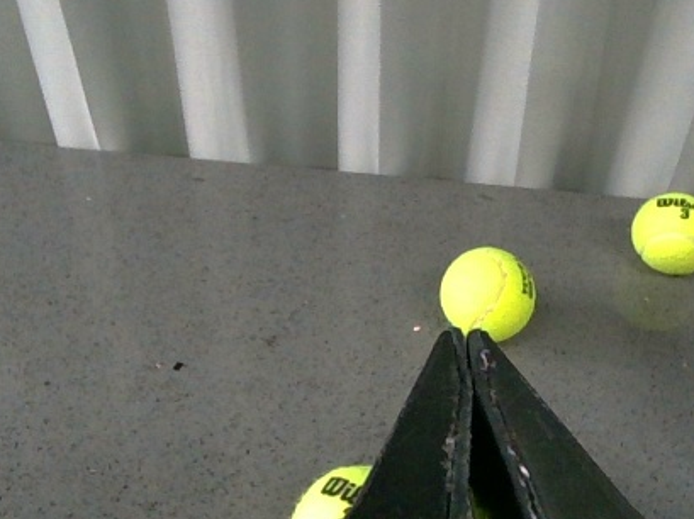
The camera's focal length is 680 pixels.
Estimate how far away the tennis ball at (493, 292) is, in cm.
47.3
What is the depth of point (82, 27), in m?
0.623
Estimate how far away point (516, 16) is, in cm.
58.6
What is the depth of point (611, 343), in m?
0.499
